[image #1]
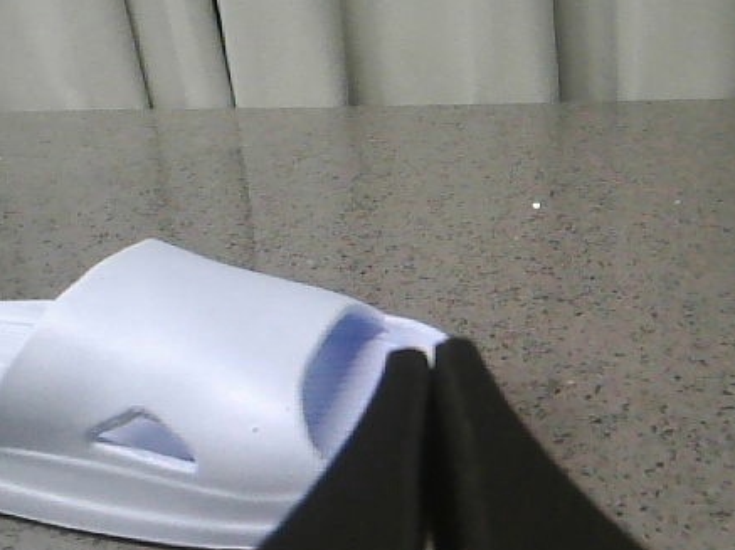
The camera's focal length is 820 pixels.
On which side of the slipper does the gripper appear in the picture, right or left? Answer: right
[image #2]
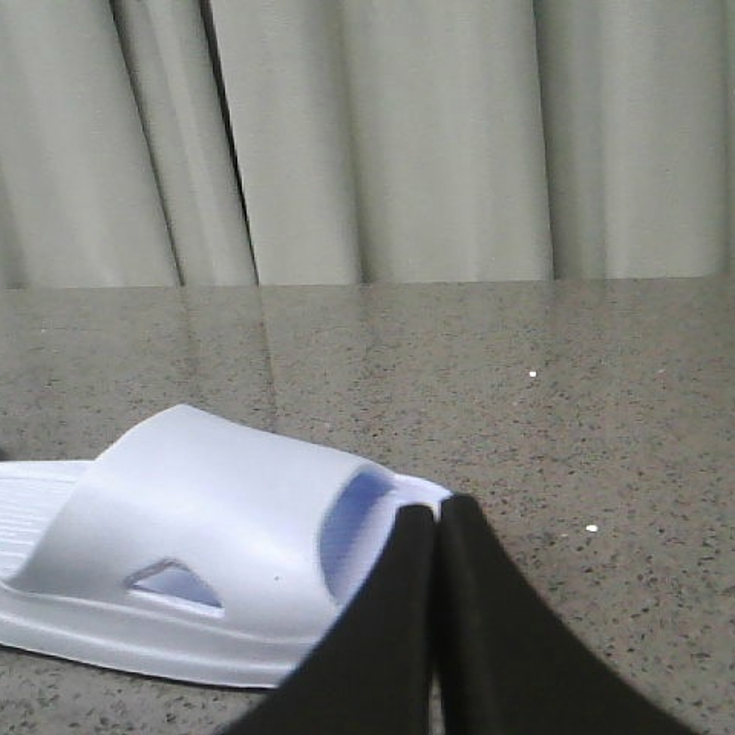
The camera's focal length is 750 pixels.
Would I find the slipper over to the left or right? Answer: left
